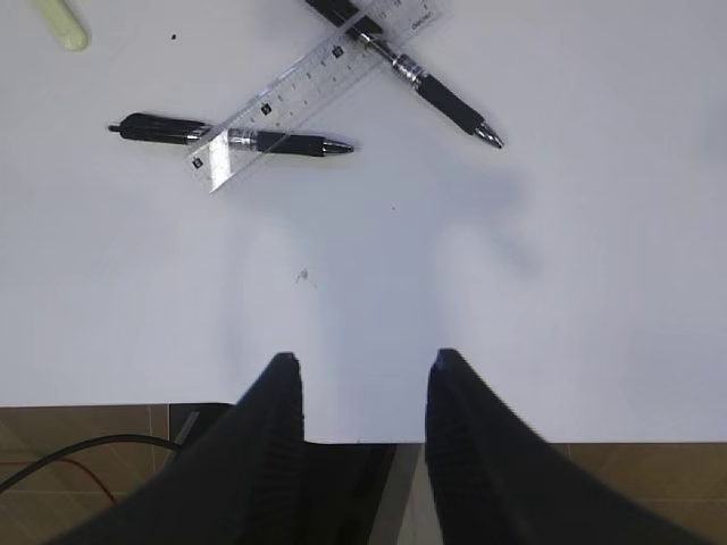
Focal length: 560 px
the ruler at (312, 85) left-right relation to gripper: left
depth to the ruler at (312, 85): 304 millimetres
Own-frame vertical gripper shift toward the ruler at (312, 85): up
